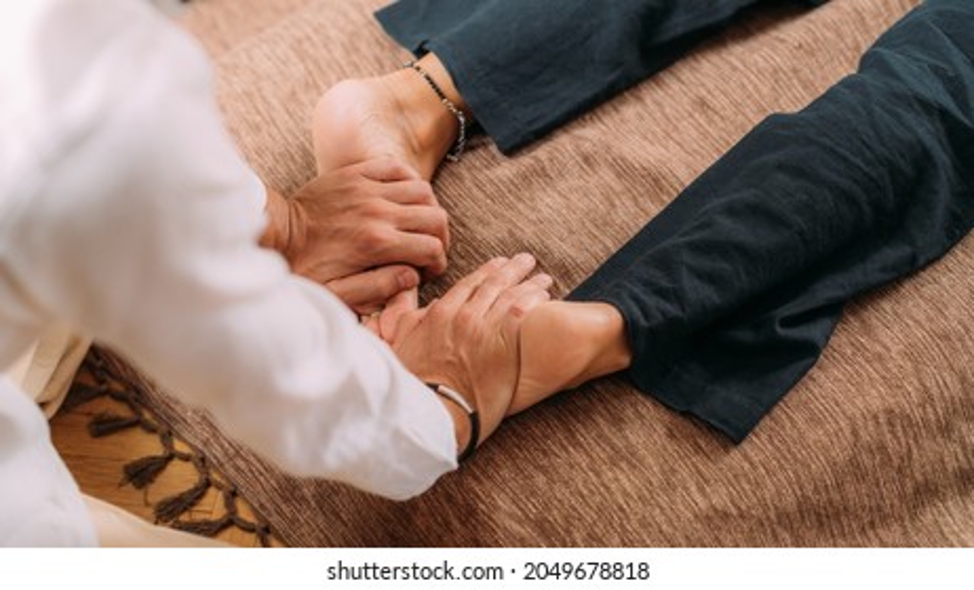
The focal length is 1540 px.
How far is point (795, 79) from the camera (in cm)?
146.3
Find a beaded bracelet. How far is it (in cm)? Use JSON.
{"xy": [469, 414], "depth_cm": 125.5}
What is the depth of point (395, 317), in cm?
134.3
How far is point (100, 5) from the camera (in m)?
0.85
